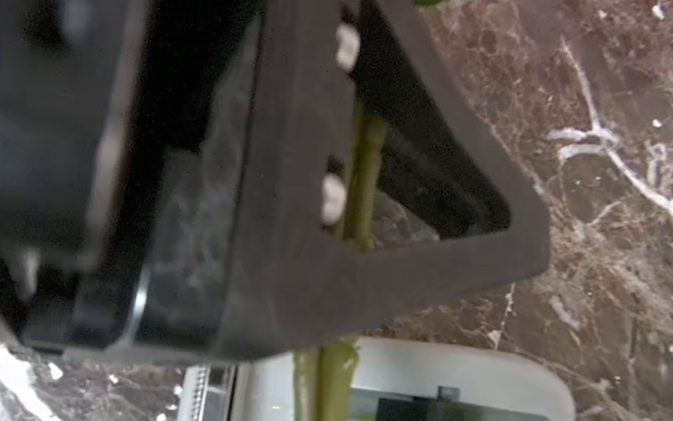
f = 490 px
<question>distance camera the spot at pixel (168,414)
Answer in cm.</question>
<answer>15.9cm, roughly.</answer>
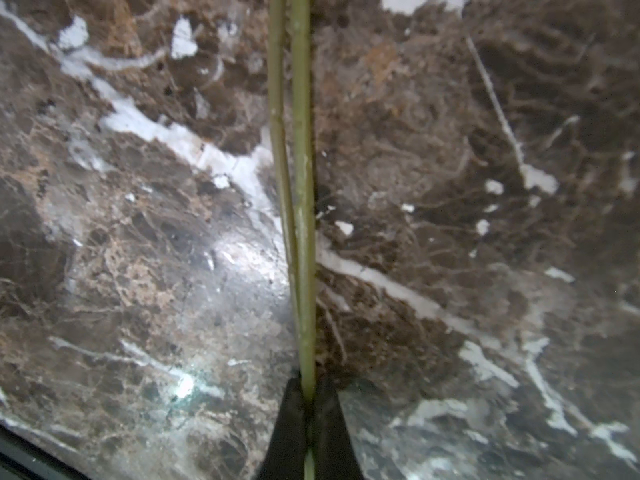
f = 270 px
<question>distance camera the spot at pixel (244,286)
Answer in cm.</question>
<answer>9.4cm, roughly.</answer>
